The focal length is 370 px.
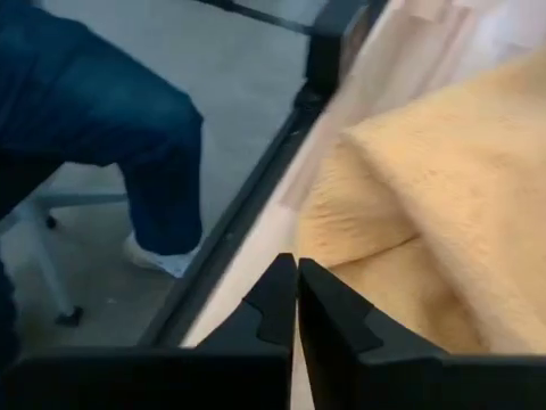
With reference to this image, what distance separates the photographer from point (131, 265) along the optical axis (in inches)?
40.63

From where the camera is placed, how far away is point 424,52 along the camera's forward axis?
0.309 m

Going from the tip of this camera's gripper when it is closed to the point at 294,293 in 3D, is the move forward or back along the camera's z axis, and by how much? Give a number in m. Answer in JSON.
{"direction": "back", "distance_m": 0.031}

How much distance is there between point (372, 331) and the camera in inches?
2.49

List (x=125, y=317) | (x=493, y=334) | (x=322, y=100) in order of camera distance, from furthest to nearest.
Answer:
1. (x=125, y=317)
2. (x=322, y=100)
3. (x=493, y=334)

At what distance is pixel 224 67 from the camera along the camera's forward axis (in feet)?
5.034

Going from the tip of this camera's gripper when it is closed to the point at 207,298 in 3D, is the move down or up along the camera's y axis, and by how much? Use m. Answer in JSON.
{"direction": "down", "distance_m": 0.031}

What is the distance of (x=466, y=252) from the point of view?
186 millimetres

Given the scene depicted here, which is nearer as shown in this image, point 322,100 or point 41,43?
point 322,100

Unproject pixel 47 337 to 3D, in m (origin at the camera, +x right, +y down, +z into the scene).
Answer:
(-0.583, 0.342, 0.916)

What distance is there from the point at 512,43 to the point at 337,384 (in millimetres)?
361

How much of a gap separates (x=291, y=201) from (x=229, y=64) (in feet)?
4.793

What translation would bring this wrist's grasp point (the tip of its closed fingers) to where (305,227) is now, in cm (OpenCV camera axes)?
(1.2, -0.6, 10.8)

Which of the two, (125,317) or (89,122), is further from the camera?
(125,317)

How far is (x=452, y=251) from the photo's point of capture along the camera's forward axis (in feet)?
0.611

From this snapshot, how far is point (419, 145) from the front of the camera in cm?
21.6

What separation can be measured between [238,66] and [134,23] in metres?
0.567

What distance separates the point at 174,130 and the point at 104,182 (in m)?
0.594

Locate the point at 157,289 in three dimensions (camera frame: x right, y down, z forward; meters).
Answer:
(-0.320, 0.234, 1.000)

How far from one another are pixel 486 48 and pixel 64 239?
112.4 cm

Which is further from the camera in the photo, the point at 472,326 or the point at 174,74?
the point at 174,74

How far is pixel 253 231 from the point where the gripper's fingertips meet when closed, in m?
0.108

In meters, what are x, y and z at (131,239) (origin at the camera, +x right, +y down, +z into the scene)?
(-0.401, 0.098, 1.020)

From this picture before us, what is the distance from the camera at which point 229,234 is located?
21.5 cm

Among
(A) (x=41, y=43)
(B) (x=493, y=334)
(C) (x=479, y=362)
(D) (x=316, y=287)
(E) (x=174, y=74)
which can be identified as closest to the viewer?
(C) (x=479, y=362)

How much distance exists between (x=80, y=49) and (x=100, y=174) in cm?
59.7

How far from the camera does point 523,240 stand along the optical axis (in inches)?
8.35
